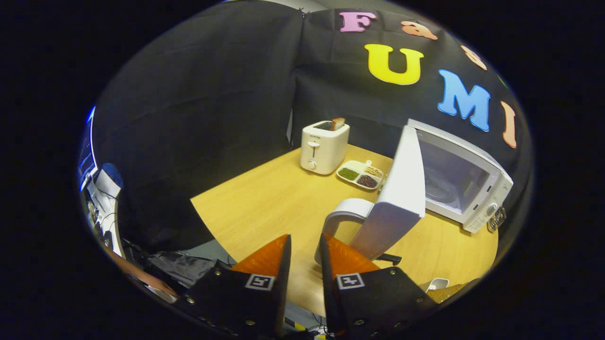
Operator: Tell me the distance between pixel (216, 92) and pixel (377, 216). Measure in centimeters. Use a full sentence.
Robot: The straight-line distance between pixel (216, 92) and pixel (377, 216) is 79.8 cm.
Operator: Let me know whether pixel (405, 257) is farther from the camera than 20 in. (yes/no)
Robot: no
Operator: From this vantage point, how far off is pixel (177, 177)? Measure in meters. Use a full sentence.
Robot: Pixel (177, 177) has a depth from the camera of 0.553 m.
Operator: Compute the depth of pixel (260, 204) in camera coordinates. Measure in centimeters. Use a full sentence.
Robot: The camera sees pixel (260, 204) at a depth of 39.8 cm.
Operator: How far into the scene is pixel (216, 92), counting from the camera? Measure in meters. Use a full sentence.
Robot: The distance between the lens and pixel (216, 92) is 0.527 m.
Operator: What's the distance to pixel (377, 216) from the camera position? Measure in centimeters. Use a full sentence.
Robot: Pixel (377, 216) lies at roughly 10.1 cm from the camera.
